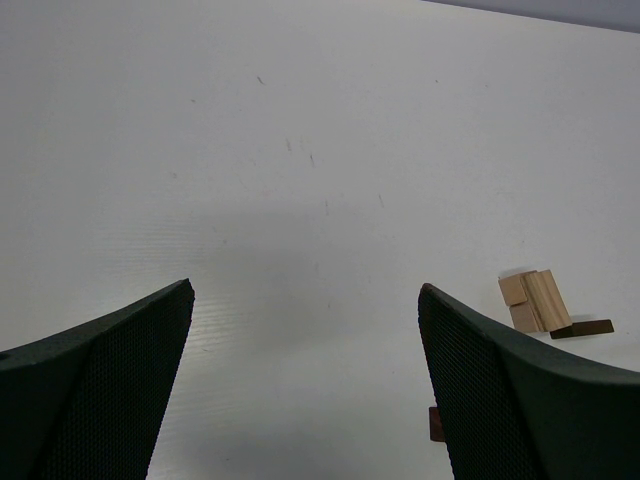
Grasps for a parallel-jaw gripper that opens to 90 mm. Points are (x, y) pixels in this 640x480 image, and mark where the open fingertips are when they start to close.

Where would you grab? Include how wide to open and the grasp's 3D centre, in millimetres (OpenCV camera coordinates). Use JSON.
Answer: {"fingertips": [[515, 266], [542, 342]], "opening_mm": 84, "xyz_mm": [229, 66, 424]}

